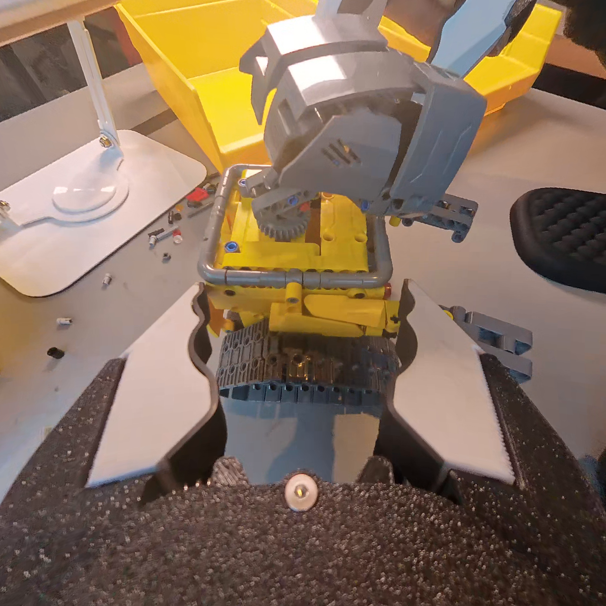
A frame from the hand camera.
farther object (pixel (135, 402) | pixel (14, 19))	Pixel (14, 19).
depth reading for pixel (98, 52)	183 cm.
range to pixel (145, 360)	9 cm.
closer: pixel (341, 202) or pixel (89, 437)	Pixel (89, 437).
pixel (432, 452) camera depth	6 cm.
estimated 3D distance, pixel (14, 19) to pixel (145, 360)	26 cm.
